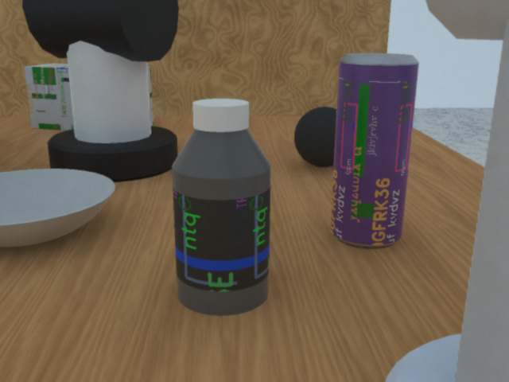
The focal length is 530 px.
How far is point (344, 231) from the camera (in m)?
0.382
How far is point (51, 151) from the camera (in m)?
0.546
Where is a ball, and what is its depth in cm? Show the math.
Pixel: (316, 136)
Opposite edges: (313, 164), (316, 108)
Apparent size = sqrt((316 - 313)**2 + (164 - 108)**2) = 56 px
True size ~ 6.0 cm
Distance from the camera = focal length * true size / apparent size = 530 * 6.0 / 56 = 56.8 cm
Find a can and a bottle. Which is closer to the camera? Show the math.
Can: pixel (372, 147), depth ~ 35.5 cm
Bottle: pixel (222, 212), depth ~ 27.5 cm
Compare the depths: 27.5 < 35.5
Closer: bottle
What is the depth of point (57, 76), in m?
0.759
